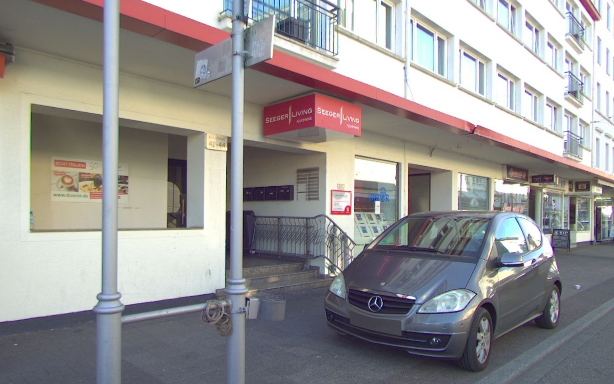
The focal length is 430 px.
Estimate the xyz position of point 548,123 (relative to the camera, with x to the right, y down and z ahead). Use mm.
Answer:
(10499, -2862, 20425)

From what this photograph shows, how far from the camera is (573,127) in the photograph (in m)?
22.7

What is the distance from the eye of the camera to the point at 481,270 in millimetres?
4629

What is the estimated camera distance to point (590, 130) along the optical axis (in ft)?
89.3

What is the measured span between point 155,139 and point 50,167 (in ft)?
6.63

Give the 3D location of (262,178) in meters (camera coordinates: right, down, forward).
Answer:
(-1.10, -0.32, 10.51)

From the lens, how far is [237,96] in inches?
108

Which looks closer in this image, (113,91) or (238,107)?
(113,91)

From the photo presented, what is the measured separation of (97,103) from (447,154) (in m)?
10.3

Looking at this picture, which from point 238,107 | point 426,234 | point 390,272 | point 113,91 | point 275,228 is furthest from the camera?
point 275,228

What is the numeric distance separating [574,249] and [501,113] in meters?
8.56

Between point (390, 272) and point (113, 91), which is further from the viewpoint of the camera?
point (390, 272)

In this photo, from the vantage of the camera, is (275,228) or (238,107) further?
(275,228)

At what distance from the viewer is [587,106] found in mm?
25773

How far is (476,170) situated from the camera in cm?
1476

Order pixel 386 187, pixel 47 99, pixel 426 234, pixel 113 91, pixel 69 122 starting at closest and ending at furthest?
pixel 113 91 → pixel 47 99 → pixel 426 234 → pixel 69 122 → pixel 386 187

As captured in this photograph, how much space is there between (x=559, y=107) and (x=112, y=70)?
2479 centimetres

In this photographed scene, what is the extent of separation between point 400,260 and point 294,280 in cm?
376

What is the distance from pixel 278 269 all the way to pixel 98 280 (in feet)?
12.6

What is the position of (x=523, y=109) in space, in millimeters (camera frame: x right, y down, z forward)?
(8415, -3052, 18149)

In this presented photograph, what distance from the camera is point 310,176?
30.8ft

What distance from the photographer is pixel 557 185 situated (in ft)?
69.7

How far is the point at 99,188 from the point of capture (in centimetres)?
749
